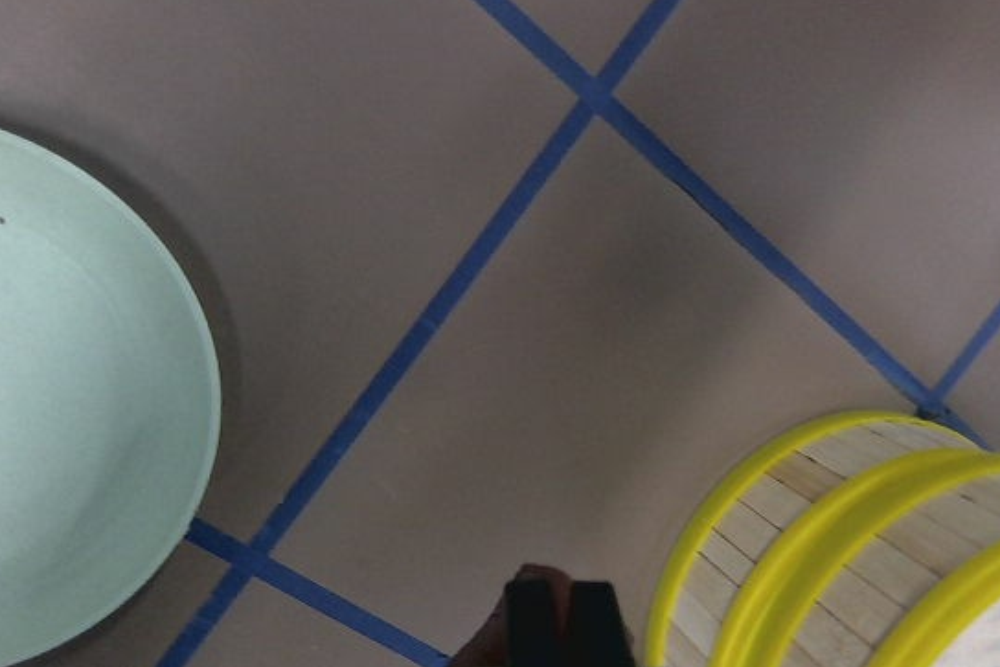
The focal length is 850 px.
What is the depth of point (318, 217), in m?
0.33
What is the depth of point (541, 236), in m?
0.36
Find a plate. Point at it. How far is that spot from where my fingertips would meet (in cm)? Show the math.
Where the fingertips would meet: pixel (557, 635), depth ≈ 16.0 cm
Plate: pixel (59, 386), depth ≈ 31.6 cm
Ahead = object depth − fingertip depth = 31.6 − 16.0 = 15.6 cm
Right of the fingertips ≈ -17.4 cm
Down from the fingertips ≈ -3.6 cm
Distance = √(ahead² + right² + down²) = √(15.6² + (-17.4)² + (-3.6)²) = 23.6 cm
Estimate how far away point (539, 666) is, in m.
0.13
